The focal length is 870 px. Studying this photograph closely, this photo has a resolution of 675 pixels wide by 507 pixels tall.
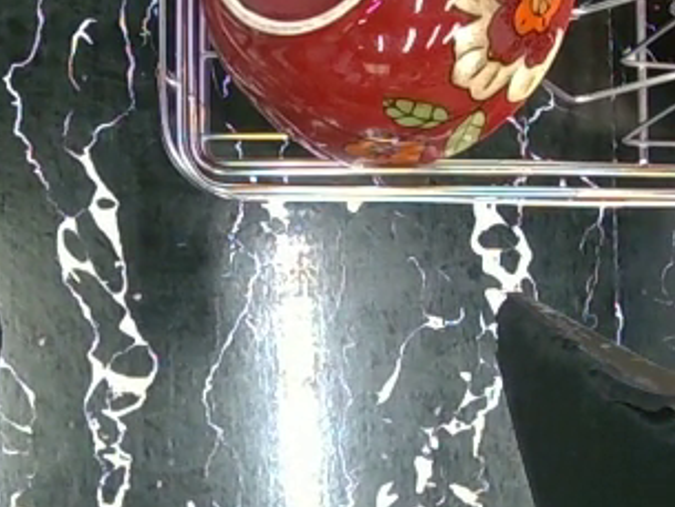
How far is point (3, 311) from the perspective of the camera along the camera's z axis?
1.037ft

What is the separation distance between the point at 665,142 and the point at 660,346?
0.086 meters

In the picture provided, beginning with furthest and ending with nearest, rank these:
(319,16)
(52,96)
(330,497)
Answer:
1. (330,497)
2. (52,96)
3. (319,16)

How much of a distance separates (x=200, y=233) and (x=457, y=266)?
0.344 feet

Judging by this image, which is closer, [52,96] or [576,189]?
[52,96]

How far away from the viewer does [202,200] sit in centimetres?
33.2

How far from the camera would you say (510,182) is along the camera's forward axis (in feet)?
1.171

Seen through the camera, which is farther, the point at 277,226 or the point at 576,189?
the point at 576,189

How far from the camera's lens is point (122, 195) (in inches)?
12.78

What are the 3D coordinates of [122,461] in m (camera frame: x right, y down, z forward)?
(-0.082, 0.079, 0.328)

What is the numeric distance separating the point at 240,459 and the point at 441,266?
0.110 metres

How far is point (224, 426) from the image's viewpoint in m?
0.337

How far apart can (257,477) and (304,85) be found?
17.0 cm

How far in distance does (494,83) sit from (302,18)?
0.058m

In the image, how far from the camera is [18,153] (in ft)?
1.034

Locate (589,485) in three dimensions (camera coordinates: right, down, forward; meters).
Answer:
(0.032, 0.030, 0.115)

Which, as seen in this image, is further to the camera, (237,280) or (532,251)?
(532,251)

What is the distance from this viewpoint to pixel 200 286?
0.333 metres

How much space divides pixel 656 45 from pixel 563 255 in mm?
98

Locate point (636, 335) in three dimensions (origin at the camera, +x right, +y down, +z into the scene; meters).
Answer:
(0.124, 0.034, 0.375)

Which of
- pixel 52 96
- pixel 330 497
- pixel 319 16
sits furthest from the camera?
pixel 330 497

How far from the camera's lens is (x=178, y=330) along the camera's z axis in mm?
331

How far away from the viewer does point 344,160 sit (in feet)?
0.900
